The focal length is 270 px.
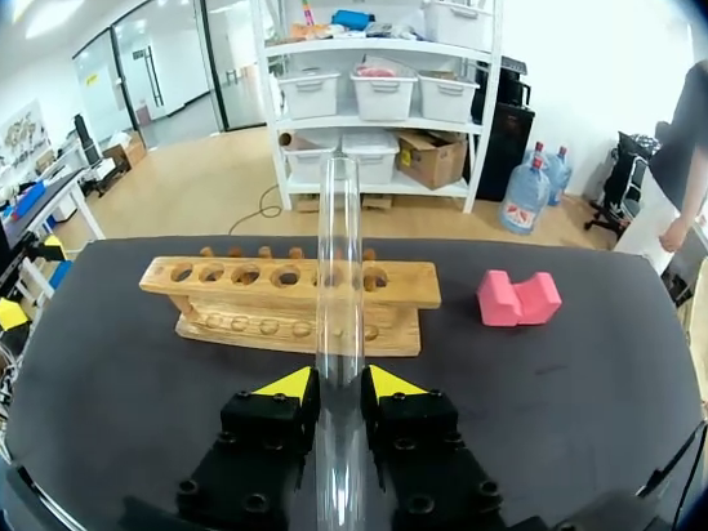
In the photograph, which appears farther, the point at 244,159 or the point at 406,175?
the point at 244,159

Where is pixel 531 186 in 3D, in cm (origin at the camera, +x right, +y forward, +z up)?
(99.7, 124.5, 44.7)

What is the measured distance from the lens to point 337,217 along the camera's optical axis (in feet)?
0.368

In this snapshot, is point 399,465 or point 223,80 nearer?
point 399,465

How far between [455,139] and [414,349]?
150.5cm

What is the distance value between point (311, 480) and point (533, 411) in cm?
19.9

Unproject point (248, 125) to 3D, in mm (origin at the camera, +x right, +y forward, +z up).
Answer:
(-1327, 2944, 1783)

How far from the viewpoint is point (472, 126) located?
118.8 centimetres

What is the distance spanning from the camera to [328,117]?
120.7 centimetres

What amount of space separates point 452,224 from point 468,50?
3.265 ft

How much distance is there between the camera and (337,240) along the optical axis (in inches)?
4.32

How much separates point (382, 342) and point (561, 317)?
0.221 m

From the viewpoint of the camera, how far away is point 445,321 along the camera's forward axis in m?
0.254

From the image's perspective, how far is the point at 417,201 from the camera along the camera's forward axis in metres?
1.676

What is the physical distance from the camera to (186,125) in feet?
10.357

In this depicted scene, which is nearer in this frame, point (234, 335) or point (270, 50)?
point (234, 335)

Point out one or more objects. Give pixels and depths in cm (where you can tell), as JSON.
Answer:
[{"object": "clear glass test tube", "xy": [337, 267]}, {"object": "wooden rack", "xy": [290, 303]}, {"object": "pink block", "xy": [512, 299], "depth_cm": 22.7}]

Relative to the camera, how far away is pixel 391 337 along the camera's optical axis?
0.228 metres
